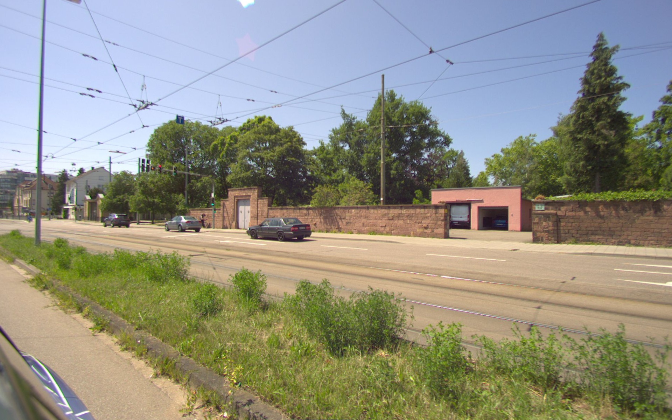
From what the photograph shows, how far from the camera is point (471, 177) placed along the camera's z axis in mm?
63519

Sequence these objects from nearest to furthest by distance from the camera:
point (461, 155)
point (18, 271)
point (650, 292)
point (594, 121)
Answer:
1. point (650, 292)
2. point (18, 271)
3. point (594, 121)
4. point (461, 155)

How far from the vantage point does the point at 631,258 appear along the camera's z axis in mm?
11903

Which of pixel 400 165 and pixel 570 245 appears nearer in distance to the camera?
pixel 570 245

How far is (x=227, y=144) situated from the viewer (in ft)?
144

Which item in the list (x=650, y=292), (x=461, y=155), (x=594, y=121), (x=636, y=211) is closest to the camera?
(x=650, y=292)

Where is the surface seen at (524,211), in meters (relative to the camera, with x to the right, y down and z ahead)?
(19.08, 0.24, 34.35)

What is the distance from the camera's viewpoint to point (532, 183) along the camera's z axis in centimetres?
7816

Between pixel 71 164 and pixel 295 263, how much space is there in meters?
52.8

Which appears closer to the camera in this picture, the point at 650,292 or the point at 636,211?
the point at 650,292

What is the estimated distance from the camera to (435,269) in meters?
10.2

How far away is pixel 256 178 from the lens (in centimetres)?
3775

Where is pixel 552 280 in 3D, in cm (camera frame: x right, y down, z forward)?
(532, 167, 838)

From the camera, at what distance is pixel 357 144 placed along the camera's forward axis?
140 ft

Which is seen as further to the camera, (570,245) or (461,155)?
(461,155)

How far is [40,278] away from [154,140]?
45.6 meters

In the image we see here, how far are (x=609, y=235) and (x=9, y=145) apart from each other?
4559cm

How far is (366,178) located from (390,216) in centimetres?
2278

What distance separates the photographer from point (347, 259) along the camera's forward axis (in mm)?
12623

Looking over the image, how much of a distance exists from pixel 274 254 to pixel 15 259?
8.29 metres

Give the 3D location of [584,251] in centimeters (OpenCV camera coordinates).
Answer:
(971, 158, 1337)

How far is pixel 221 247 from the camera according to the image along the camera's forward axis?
17.3 meters

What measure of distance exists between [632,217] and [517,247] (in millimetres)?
4802
